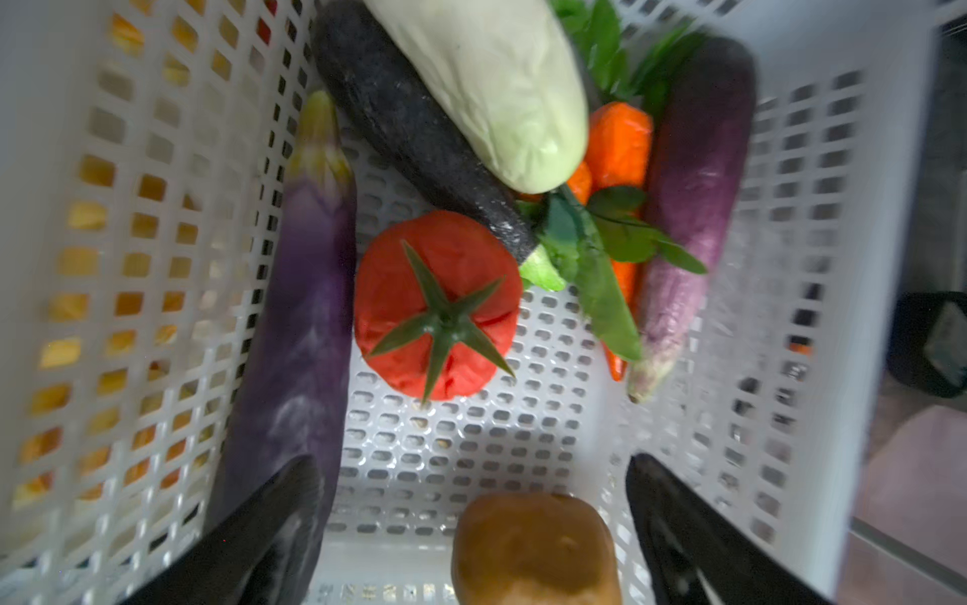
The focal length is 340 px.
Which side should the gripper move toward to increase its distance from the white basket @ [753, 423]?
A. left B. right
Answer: A
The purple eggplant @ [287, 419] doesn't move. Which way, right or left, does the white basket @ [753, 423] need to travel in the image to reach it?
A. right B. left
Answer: B
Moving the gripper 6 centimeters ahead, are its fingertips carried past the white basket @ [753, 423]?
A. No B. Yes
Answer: B
